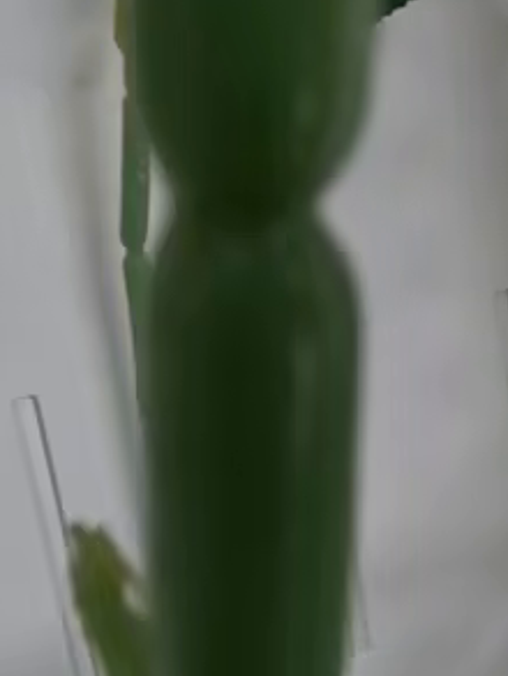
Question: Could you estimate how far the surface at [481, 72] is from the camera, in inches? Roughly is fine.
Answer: 8

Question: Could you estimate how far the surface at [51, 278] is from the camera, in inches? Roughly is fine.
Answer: 7

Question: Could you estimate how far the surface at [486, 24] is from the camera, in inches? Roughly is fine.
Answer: 8

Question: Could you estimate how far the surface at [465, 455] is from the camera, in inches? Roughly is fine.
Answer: 8

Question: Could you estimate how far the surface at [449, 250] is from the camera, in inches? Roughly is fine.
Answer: 8

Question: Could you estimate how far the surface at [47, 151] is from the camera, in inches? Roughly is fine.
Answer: 7

